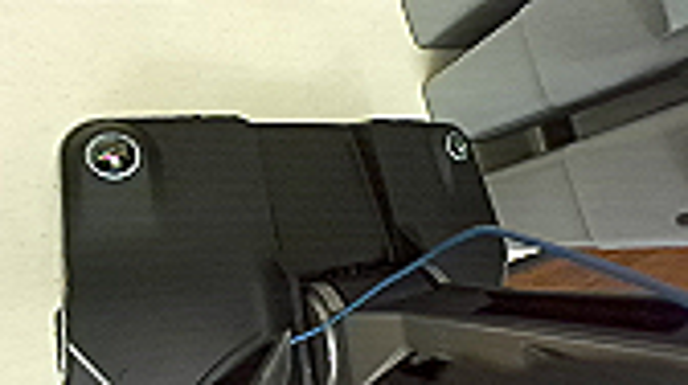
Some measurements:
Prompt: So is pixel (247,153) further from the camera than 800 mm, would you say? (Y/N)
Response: N

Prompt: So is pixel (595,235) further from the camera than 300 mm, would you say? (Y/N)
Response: Y

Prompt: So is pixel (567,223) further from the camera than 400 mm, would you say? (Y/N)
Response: Y

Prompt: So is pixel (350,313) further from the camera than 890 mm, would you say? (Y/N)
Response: N

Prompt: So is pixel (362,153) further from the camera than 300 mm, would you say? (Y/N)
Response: Y

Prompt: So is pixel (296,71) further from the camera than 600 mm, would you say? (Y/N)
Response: Y

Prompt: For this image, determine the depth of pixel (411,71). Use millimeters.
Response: 1072

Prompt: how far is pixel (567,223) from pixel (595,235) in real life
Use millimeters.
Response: 58

